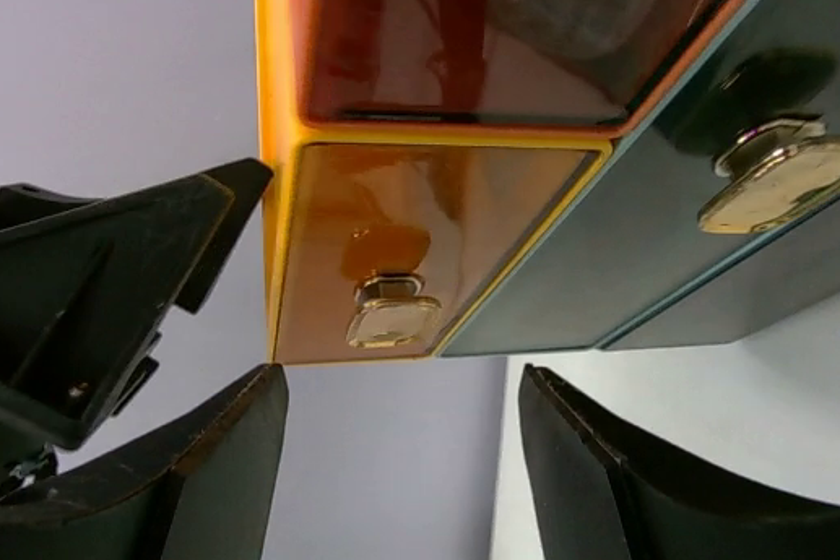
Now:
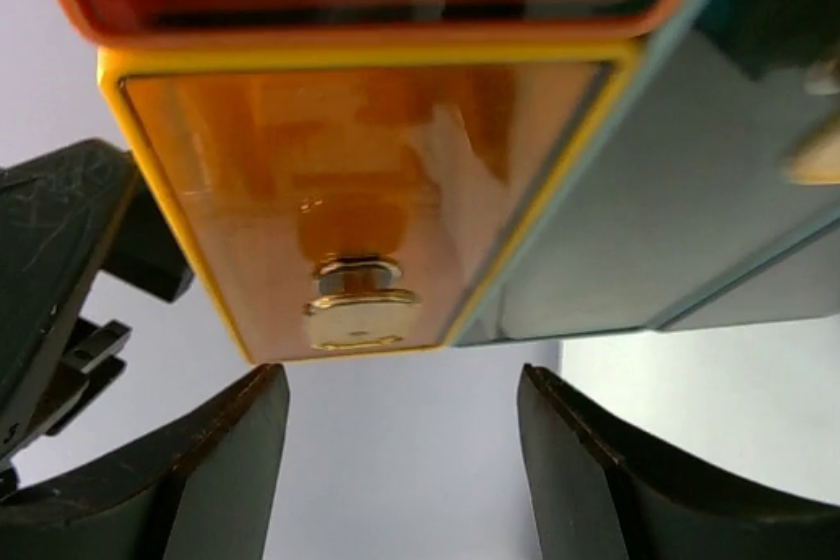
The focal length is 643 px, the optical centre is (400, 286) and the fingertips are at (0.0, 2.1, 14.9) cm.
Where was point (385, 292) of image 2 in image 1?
[418, 299]
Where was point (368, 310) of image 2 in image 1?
[402, 313]
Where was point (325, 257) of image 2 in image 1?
[369, 272]
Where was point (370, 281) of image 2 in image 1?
[402, 292]
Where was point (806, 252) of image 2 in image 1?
[713, 285]
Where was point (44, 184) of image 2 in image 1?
[160, 206]
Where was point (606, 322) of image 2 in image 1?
[561, 340]
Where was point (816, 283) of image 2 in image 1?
[721, 313]
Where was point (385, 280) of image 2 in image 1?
[412, 291]
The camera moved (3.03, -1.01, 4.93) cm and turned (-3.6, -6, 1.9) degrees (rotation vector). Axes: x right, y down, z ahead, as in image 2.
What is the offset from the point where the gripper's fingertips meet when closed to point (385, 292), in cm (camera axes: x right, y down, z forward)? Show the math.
Match in image 1: (418, 299)
Lens distortion: small
With the camera's turn undone = (418, 299) rotated by (3.6, 6, -1.9) degrees = (486, 257)
Shift in x = 486 - 385 = 101 px
Pixels from centre = 486 - 400 = 86 px
Depth = (focal length * move right - pixels from centre * move ahead) / shift = (643 * 3.03 - 86 * 4.93) / 101 = (1948.29 - 423.98) / 101 = 1524.31 / 101 = 15.1 cm
Right of the camera = (x - centre x) * depth / focal length = (385 - 400) * 15.1 / 643 = -0.4 cm
Down from the camera = (y - centre y) * depth / focal length = (292 - 286) * 15.1 / 643 = 0.1 cm
From the fingertips = (right, down, depth) - fingertips = (-0.4, 0.1, 15.1) - (0.0, 2.1, 14.9) = (-0.4, -2.0, 0.2) cm
Would the fingertips close on that exact spot? no
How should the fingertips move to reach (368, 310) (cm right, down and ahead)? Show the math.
Match in image 1: (402, 313)
Lens distortion: small
With the camera's turn undone = (402, 313) rotated by (3.6, 6, -1.9) degrees = (470, 271)
Shift in x = 470 - 368 = 102 px
Pixels from centre = 470 - 400 = 70 px
Depth = (focal length * move right - pixels from centre * move ahead) / shift = (643 * 3.03 - 70 * 4.93) / 102 = (1948.29 - 345.1) / 102 = 1603.19 / 102 = 15.7 cm
Right of the camera = (x - centre x) * depth / focal length = (368 - 400) * 15.7 / 643 = -0.8 cm
Down from the camera = (y - centre y) * depth / focal length = (310 - 286) * 15.7 / 643 = 0.6 cm
From the fingertips = (right, down, depth) - fingertips = (-0.8, 0.6, 15.7) - (0.0, 2.1, 14.9) = (-0.8, -1.5, 0.8) cm
Would the fingertips close on that exact spot? no
